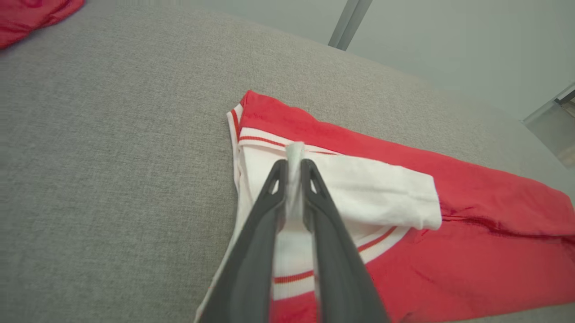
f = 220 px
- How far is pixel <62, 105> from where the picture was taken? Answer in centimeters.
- 15 cm
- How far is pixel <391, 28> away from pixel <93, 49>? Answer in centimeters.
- 70 cm
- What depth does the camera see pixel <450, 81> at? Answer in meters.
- 0.75 m
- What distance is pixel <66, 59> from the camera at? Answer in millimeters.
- 172 mm
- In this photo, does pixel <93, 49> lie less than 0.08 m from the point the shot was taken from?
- No
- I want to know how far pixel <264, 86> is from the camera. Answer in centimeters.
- 23 cm
